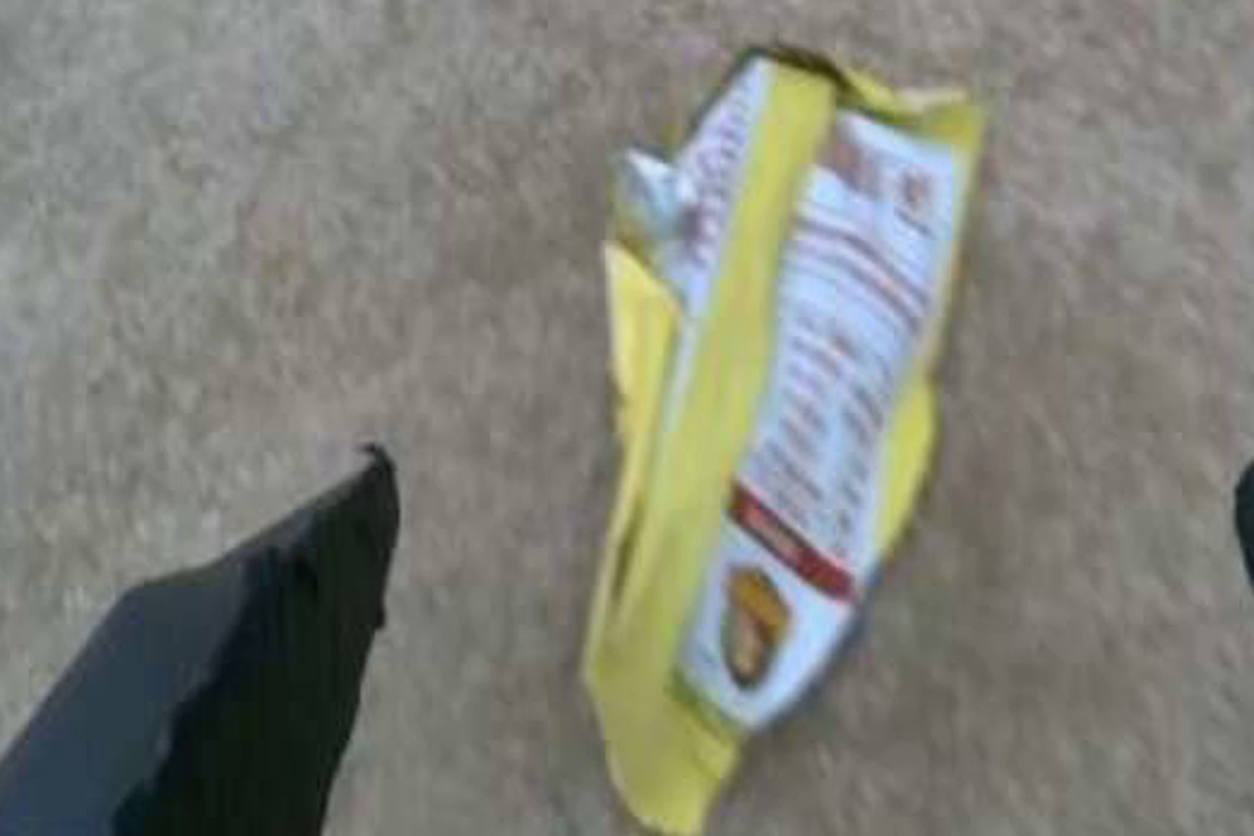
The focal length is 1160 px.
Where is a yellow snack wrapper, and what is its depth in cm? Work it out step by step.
Pixel: (779, 260)
Endpoints: (619, 427), (922, 476)
Size in the image = sqrt((922 - 619)^2 + (476 - 427)^2) = 307 px
True size: about 5.4 cm
Depth = focal length * true size / size in the image = 1160 * 5.4 / 307 = 20.4 cm
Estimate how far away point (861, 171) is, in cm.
20.5
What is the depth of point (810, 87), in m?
0.20
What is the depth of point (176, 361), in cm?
22.6
